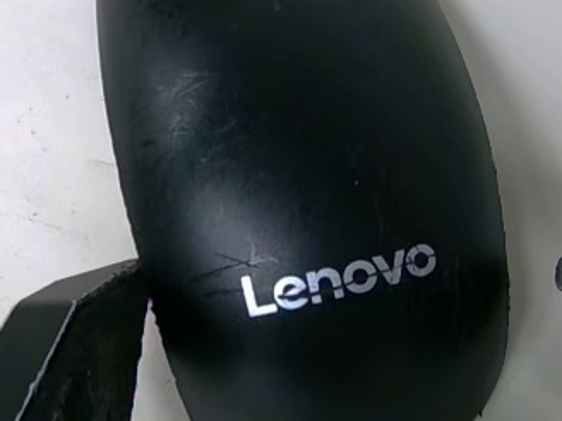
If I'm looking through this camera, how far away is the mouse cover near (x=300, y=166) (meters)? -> 0.094
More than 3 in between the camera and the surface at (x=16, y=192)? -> yep
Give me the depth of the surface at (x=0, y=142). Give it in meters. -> 0.120
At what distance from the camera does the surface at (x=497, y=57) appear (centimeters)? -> 12.5
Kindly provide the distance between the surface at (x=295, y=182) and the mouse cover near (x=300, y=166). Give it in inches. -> 0.1
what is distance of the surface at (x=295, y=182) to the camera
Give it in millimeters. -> 93
